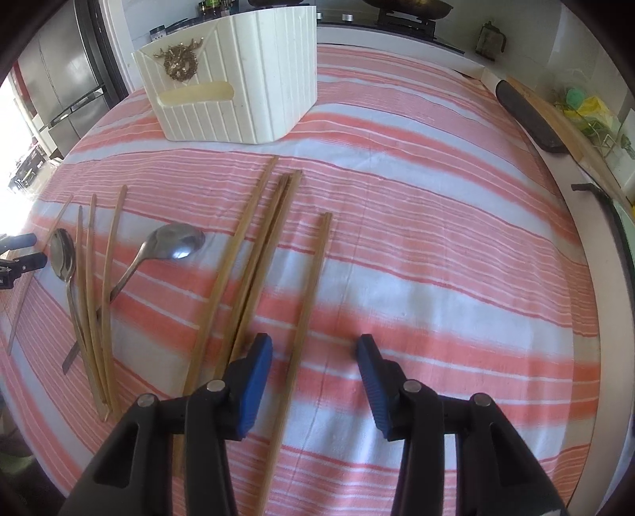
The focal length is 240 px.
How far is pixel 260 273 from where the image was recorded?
5.55 inches

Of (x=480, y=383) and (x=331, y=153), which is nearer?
(x=480, y=383)

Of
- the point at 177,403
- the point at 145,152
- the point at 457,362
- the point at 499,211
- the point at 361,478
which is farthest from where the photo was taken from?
the point at 145,152

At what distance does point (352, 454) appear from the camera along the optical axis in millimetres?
97

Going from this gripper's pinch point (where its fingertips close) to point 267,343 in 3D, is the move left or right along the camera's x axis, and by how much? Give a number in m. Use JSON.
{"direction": "left", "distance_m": 0.022}

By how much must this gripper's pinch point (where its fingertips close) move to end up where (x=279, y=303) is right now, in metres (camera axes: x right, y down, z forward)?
(-0.020, -0.021, 0.005)

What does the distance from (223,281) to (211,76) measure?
0.163m

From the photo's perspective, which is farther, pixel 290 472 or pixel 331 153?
pixel 331 153

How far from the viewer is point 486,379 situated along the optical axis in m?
0.109

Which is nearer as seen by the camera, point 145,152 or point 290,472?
point 290,472

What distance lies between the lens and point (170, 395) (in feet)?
0.360

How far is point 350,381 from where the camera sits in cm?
11.5

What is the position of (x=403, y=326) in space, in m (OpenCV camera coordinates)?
(0.049, 0.029, 0.126)

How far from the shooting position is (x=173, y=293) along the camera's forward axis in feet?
0.447

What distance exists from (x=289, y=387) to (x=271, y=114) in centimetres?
20.0

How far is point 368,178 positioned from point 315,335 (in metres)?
0.123

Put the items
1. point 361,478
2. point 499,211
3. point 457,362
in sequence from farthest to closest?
point 499,211 → point 457,362 → point 361,478

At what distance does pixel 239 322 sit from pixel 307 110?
0.219 metres

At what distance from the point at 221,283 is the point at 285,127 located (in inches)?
5.93

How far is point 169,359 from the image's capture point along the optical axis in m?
0.119

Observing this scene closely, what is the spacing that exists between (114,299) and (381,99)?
33.7 cm

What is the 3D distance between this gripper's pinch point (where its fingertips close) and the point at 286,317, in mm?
20

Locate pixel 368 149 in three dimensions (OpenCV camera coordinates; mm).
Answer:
(48, -107, 187)

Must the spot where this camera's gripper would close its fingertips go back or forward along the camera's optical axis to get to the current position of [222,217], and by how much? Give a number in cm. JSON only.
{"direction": "forward", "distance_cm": 3.1}

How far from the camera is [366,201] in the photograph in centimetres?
16.3

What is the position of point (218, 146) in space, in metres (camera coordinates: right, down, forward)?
(-0.090, -0.122, 0.198)

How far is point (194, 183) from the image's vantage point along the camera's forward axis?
0.176 meters
